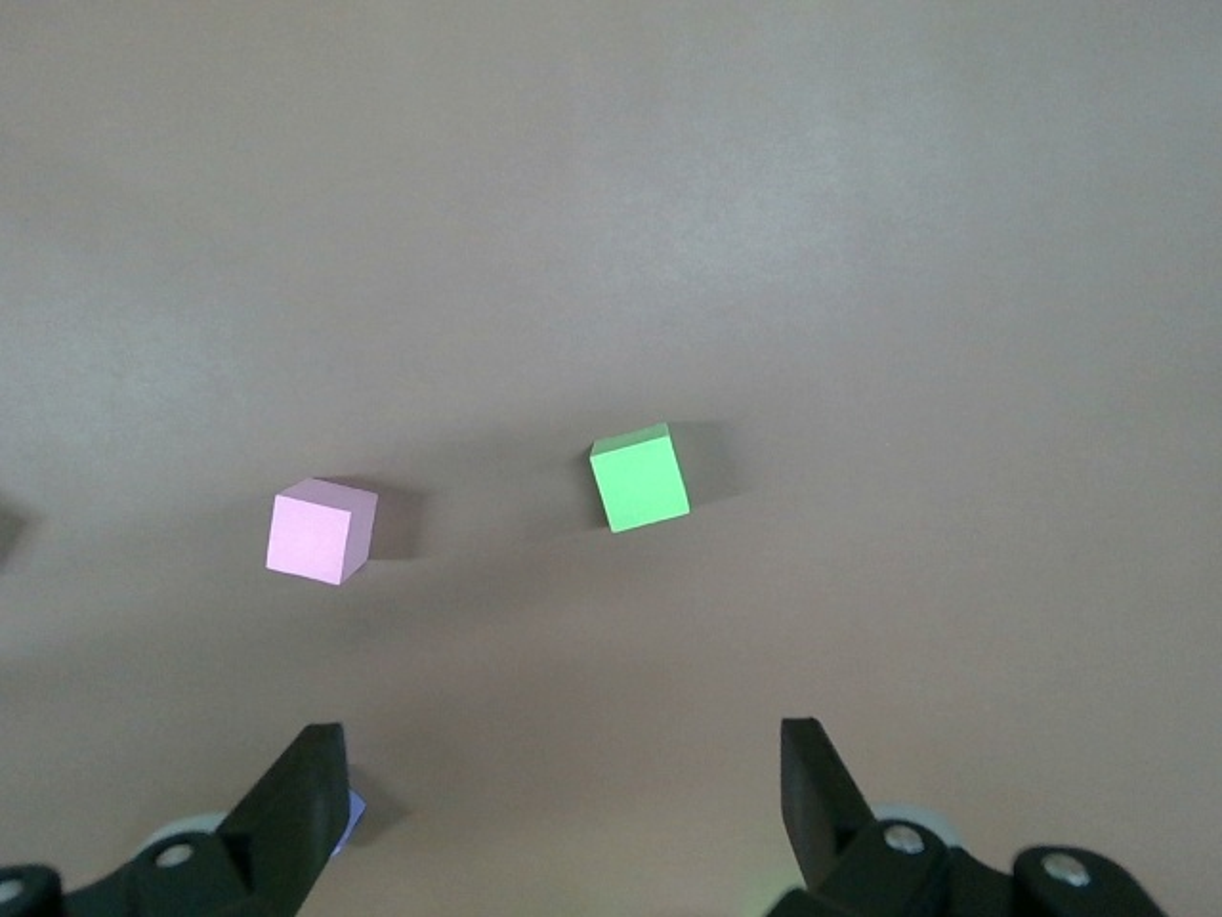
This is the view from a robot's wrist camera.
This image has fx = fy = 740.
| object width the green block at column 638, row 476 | 6 cm |
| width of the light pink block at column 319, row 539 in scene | 7 cm |
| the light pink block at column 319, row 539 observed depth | 55 cm |
